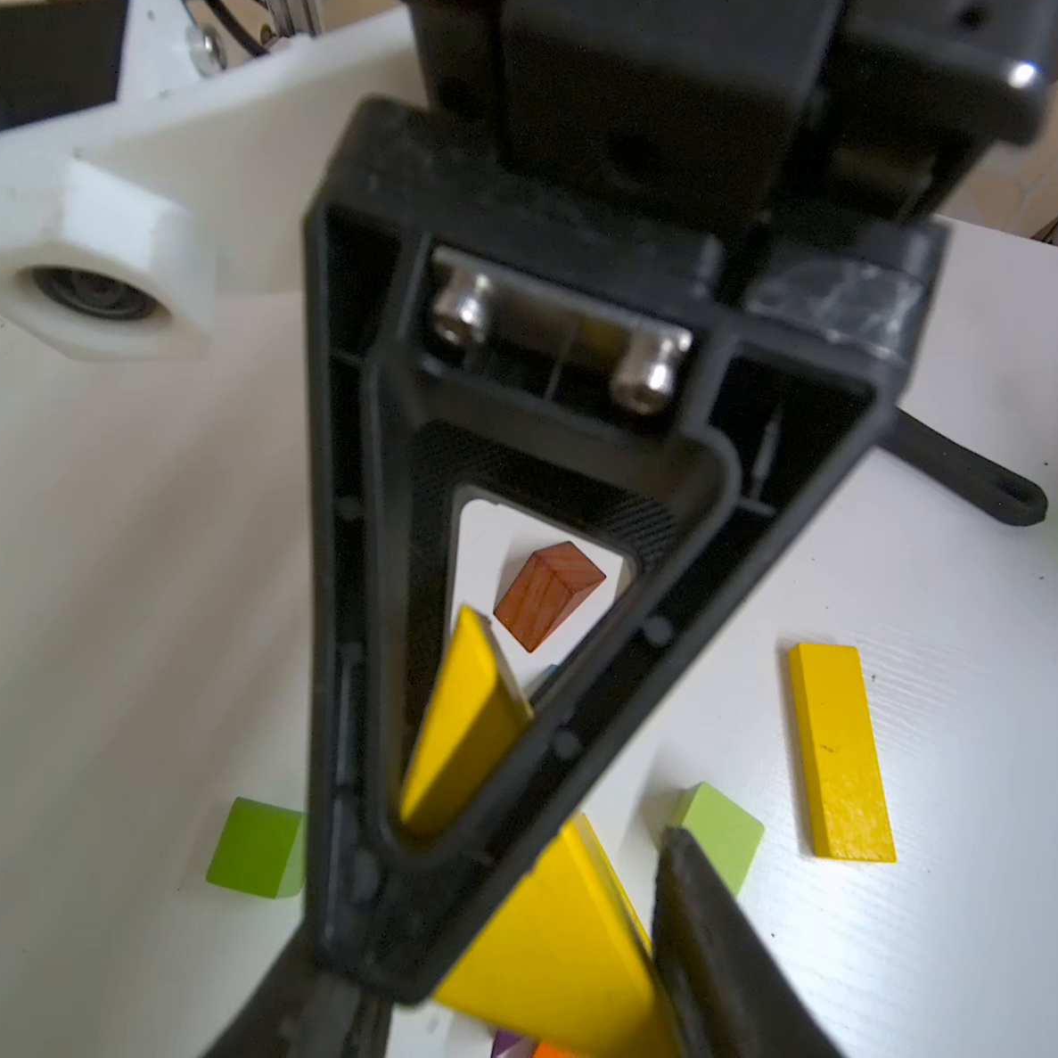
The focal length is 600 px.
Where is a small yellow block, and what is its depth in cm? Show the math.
Pixel: (840, 755)
Edges: (802, 761), (876, 747)
Span in the image = sqrt((876 - 802)^2 + (761 - 747)^2) = 75 px
Real span ≈ 3.4 cm
Depth = focal length * real span / span in the image = 600 * 3.4 / 75 = 27.2 cm
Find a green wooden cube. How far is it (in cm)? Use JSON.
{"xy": [258, 855], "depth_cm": 24.1}
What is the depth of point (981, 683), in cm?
30.4
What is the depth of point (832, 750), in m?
0.275
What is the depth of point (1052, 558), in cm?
33.7
